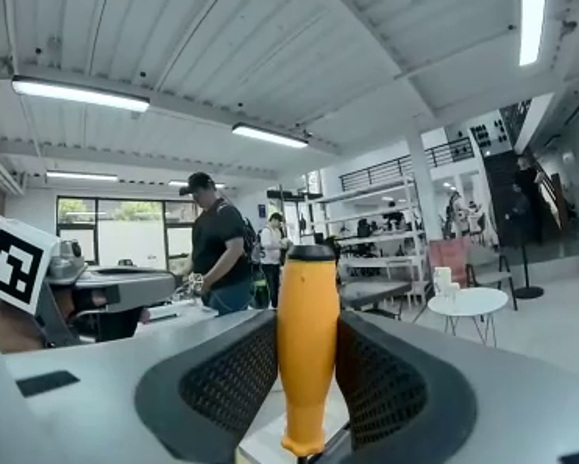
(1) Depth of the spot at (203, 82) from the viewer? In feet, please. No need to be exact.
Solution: 7
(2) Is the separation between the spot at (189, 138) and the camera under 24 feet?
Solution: yes
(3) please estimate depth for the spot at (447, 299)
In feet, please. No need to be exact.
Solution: 4
